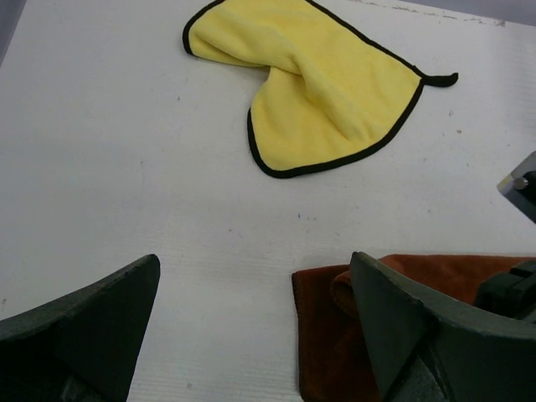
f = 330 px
In image terms, to be aligned with the gripper, the yellow towel at (x=337, y=95) must travel to the left.
the on-screen vertical direction for getting the yellow towel at (x=337, y=95) to the brown cloth at (x=336, y=368) is down
To come in line with the gripper, the brown cloth at (x=336, y=368) has to travel across the image to the left.
